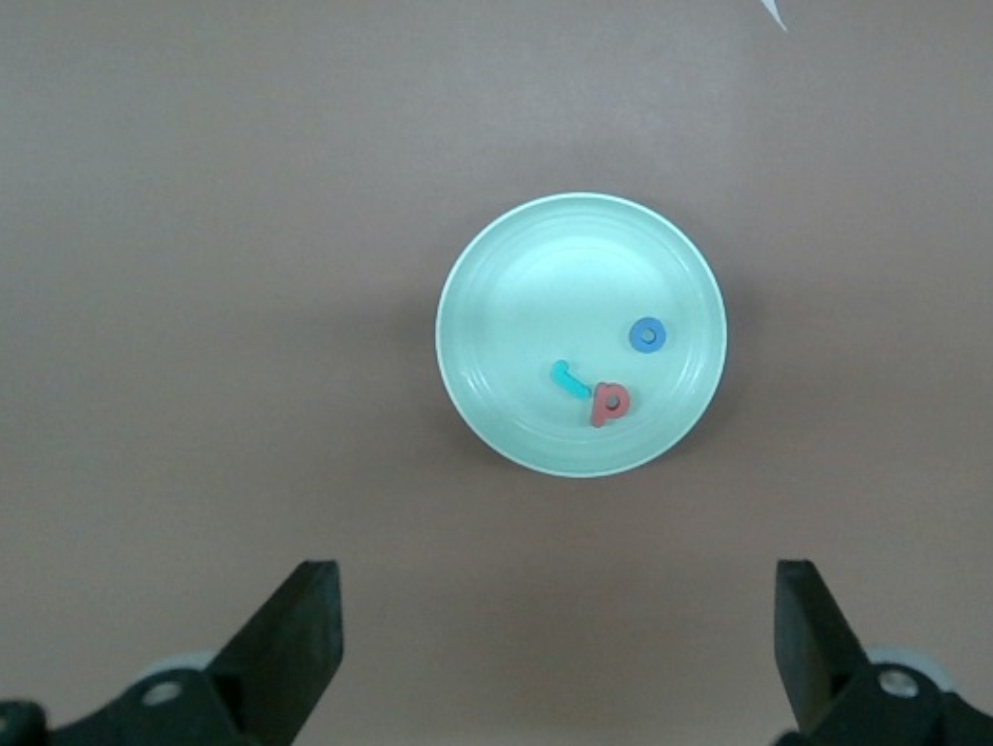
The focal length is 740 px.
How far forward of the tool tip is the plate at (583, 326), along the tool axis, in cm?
It's 36.3 centimeters.
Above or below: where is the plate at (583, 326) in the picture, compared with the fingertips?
The plate at (583, 326) appears above the fingertips in the picture.
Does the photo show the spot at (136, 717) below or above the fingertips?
The spot at (136, 717) appears below the fingertips in the photo.
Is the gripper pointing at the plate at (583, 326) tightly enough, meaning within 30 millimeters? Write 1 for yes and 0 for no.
1
